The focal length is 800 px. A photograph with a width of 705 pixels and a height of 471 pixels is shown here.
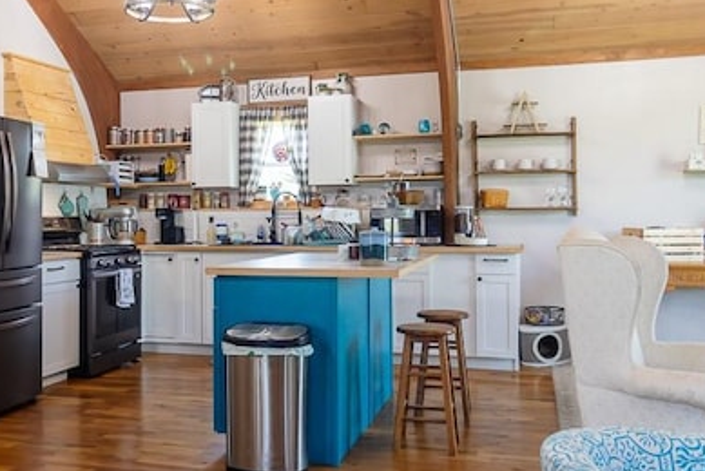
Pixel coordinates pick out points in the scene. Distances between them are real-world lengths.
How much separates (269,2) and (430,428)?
3595mm

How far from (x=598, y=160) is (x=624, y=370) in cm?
384

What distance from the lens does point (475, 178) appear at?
6758mm

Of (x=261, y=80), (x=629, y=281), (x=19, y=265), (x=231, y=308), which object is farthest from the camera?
(x=261, y=80)

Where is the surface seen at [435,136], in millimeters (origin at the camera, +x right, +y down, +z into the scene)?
(668, -805, 6591)

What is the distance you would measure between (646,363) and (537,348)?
2.50 metres

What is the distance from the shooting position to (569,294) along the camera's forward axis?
126 inches

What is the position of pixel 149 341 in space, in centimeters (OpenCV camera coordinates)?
(-168, 88, 646)

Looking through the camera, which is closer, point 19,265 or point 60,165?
point 19,265

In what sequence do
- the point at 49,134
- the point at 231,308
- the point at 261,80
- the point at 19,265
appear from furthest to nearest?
1. the point at 261,80
2. the point at 49,134
3. the point at 19,265
4. the point at 231,308

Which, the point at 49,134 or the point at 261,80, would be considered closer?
the point at 49,134

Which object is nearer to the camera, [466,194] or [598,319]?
[598,319]

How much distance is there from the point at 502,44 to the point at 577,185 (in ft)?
4.21

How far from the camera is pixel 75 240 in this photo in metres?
6.03

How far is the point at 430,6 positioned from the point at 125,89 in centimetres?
307

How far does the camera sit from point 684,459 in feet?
5.28

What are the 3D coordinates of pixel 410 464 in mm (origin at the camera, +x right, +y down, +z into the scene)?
(255, 1031, 3645)

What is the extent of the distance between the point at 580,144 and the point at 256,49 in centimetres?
278

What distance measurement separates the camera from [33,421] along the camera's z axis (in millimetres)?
4271

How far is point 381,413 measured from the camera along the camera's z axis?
4.64 metres

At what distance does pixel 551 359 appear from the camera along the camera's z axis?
607 cm

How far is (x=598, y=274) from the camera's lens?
309 centimetres

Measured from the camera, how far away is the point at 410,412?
459 centimetres
